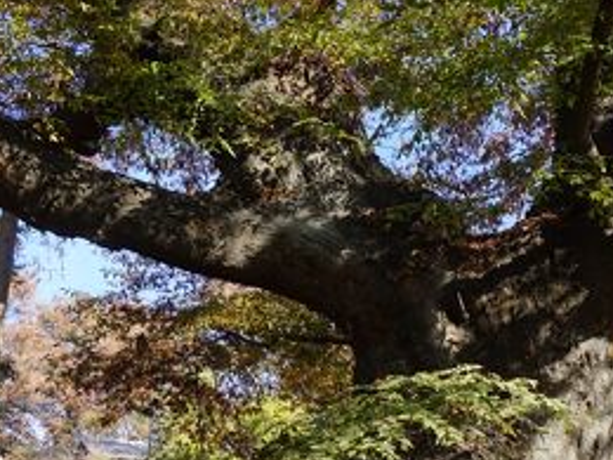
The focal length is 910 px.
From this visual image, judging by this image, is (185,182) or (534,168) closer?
(534,168)

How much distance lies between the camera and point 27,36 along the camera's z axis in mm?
8643

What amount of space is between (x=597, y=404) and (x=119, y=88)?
5.18 m

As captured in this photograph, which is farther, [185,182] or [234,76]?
[185,182]

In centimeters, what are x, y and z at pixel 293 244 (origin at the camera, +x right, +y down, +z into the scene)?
(-11, 13, 810)

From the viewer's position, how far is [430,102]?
8.36 m

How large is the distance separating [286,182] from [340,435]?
11.7 ft

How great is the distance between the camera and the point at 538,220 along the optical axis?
827cm

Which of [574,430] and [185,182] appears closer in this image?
[574,430]

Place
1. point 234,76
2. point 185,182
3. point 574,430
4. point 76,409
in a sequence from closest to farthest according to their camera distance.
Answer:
point 574,430, point 234,76, point 185,182, point 76,409

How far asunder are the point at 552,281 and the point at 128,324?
663cm

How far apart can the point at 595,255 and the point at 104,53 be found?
4.77 meters

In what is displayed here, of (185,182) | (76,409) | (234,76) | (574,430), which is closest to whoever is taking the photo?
(574,430)

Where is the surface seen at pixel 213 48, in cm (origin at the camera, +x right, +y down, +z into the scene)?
(-84, -165, 859)

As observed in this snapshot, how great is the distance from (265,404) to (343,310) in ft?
15.5

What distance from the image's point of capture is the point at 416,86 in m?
8.39

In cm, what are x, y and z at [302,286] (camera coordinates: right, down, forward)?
(-3, 52, 821)

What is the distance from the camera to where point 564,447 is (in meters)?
7.48

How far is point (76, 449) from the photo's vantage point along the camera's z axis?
86.1ft

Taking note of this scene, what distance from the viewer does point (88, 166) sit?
27.4ft

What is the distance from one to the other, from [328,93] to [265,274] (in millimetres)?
2343

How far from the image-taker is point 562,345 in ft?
25.3

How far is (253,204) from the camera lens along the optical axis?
334 inches
